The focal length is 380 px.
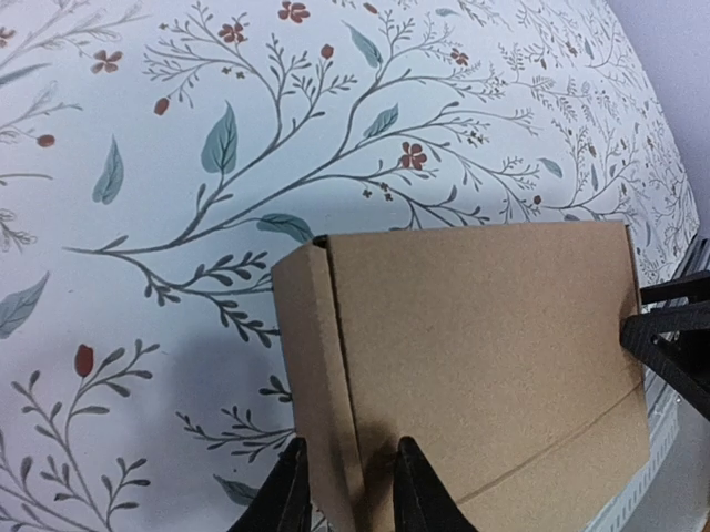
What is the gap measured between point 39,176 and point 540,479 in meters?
0.220

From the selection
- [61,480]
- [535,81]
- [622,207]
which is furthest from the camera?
[622,207]

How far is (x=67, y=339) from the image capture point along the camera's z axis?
0.343 ft

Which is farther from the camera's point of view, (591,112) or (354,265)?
(591,112)

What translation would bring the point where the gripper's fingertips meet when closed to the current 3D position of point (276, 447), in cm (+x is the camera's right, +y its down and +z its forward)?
(-2.9, 1.8, 3.7)

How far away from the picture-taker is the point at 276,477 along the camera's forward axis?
0.071m

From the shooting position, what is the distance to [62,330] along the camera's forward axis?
104 millimetres

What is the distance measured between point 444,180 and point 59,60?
0.189 metres

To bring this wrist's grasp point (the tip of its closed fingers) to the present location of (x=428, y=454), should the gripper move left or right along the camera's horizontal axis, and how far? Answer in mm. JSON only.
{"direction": "right", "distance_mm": 22}

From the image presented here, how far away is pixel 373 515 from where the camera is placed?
88 mm

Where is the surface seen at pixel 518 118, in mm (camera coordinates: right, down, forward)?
(108, -92, 217)

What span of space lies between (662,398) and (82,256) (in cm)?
45.4

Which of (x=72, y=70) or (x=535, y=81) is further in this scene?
(x=535, y=81)

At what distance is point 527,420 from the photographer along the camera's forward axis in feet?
0.378

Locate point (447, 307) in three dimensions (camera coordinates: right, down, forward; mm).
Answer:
(28, 14, 108)

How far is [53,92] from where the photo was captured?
110 millimetres

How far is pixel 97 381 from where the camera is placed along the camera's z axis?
0.351 ft

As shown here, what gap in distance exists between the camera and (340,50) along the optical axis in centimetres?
16.7

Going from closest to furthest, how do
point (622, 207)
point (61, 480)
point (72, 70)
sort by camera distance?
1. point (61, 480)
2. point (72, 70)
3. point (622, 207)

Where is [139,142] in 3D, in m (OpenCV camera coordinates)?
(-0.081, -0.045, 0.124)

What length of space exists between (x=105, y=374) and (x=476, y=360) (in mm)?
124

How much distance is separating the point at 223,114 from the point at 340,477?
13.6cm

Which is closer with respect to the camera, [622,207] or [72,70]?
[72,70]

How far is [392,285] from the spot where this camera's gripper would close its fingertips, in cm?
4.8

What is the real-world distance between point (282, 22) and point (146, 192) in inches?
4.13

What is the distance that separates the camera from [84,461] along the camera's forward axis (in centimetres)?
9.9

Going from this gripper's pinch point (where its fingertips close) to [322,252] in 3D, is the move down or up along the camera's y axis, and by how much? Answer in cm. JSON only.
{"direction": "up", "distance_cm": 5.5}
